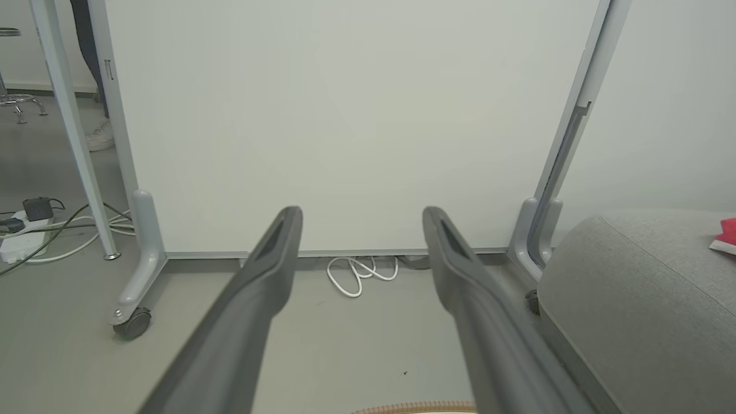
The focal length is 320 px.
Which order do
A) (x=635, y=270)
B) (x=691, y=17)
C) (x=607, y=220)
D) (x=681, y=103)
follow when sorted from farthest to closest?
(x=681, y=103) → (x=691, y=17) → (x=607, y=220) → (x=635, y=270)

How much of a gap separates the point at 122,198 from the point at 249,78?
2.857ft

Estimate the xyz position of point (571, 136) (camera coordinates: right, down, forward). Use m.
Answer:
(0.512, -0.177, 0.777)

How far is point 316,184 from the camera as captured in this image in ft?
2.44

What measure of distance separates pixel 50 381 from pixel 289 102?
0.67 m

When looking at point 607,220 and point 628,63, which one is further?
point 628,63

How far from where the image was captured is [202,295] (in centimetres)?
77.0

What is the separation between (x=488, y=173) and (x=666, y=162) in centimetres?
53.7

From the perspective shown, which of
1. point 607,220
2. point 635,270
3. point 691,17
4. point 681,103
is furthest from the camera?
point 681,103

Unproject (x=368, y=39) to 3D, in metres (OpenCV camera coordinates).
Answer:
(0.002, -0.328, 0.609)

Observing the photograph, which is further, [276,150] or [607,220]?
[276,150]

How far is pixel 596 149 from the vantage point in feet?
2.63

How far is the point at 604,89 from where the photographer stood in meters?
0.72

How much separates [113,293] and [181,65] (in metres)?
0.56

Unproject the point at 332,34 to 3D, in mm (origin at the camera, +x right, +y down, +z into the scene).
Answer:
(-68, -331, 596)

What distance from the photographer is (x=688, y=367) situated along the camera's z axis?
380mm

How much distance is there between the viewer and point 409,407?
1.378 ft

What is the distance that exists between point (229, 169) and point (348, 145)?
266 millimetres

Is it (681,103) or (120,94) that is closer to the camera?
(120,94)

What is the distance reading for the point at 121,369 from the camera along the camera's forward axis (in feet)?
1.94

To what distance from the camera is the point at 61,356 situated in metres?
0.60

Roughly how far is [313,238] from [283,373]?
0.31 meters

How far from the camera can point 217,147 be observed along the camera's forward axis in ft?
2.21
